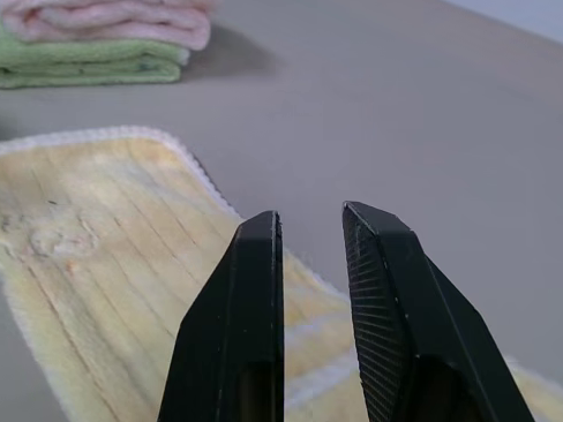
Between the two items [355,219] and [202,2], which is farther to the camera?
[202,2]

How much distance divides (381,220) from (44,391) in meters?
0.156

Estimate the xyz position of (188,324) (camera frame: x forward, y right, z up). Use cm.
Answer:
(6.7, -1.4, -1.7)

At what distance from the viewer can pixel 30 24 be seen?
1.083 ft

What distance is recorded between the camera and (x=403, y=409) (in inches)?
2.57

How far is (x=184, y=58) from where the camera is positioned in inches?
15.12

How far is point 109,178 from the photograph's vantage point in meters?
0.269

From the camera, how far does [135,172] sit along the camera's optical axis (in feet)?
0.911

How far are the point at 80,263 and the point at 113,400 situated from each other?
0.073m

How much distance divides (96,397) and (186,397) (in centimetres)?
13.7

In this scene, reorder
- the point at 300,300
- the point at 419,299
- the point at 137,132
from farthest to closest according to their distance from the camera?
1. the point at 137,132
2. the point at 300,300
3. the point at 419,299

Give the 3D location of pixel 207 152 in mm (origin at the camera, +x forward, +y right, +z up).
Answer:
(310, -51, 40)

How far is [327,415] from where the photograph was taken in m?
0.170

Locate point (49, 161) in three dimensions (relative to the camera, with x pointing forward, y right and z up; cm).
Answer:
(27.2, -14.2, 3.0)

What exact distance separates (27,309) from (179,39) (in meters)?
0.256

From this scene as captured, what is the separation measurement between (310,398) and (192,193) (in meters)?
0.142

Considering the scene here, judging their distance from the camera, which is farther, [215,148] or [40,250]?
[215,148]

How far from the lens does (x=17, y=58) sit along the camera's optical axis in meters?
0.338

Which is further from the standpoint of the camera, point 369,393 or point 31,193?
point 31,193

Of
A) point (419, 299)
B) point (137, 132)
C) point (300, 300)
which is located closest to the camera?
point (419, 299)

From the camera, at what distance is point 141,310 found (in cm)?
20.0

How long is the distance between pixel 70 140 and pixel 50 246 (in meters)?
0.088

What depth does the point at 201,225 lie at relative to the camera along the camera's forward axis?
0.818 ft
